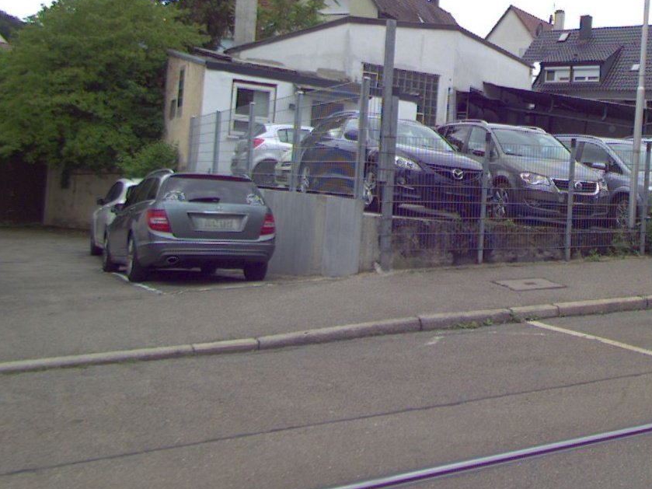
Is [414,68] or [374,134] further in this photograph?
[414,68]

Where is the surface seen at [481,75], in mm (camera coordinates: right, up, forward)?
(5517, 5731, 26378)

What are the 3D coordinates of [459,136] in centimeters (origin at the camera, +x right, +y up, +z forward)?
(180, 139, 1008)

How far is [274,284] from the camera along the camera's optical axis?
8.79m

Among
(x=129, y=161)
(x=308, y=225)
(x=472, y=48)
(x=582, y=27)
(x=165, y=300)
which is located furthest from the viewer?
(x=582, y=27)

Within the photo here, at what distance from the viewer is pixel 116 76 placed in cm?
2423

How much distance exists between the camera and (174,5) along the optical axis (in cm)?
2574

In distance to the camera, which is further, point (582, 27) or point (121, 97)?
point (582, 27)

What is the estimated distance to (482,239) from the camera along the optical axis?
1041 cm

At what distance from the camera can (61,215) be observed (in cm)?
2627

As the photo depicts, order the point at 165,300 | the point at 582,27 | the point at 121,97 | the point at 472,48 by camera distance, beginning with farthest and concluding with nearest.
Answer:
the point at 582,27
the point at 472,48
the point at 121,97
the point at 165,300

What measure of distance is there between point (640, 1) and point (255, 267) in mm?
7165

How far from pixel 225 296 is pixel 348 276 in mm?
1617

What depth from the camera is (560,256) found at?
1077cm

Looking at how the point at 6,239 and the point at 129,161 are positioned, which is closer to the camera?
the point at 6,239

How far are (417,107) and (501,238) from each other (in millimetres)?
14173

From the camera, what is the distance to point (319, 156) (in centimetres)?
1070

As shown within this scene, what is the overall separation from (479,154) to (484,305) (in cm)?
289

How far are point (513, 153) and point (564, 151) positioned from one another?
0.85m

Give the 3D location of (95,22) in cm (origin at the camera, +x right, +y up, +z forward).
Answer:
(-676, 637, 2374)

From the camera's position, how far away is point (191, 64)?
64.9 feet

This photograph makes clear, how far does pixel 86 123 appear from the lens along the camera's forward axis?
76.8 feet

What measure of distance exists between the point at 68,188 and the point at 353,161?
725 inches
